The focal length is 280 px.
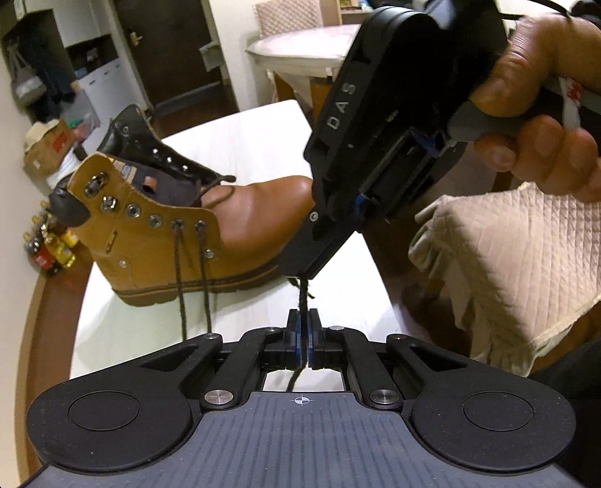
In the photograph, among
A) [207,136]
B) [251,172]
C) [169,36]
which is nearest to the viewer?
[251,172]

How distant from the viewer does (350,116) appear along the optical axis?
0.10 meters

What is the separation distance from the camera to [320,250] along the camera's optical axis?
151 millimetres

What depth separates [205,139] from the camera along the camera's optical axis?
0.53 meters

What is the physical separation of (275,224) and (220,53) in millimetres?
3042

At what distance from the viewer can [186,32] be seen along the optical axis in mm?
2469

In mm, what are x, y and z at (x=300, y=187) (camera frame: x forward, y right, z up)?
(283, 1, 59)

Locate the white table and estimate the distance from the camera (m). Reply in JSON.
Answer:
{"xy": [255, 139], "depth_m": 0.479}

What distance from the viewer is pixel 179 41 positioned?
2.53 meters

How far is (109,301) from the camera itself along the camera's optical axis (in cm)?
30.3

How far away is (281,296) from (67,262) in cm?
187.3

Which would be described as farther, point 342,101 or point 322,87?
point 322,87

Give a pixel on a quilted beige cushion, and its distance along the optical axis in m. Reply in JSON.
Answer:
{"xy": [507, 263], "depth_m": 0.514}

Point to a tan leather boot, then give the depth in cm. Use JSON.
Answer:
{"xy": [255, 222], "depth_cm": 26.1}

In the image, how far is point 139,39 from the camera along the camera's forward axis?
231.7cm

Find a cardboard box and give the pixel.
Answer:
(45, 150)

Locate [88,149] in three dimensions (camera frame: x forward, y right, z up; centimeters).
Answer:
(171.9, -171.5, 77.7)

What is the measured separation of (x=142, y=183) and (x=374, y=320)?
0.25m

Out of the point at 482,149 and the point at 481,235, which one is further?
the point at 481,235

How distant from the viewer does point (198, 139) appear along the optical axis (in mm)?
531

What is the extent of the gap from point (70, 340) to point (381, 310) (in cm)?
154.3
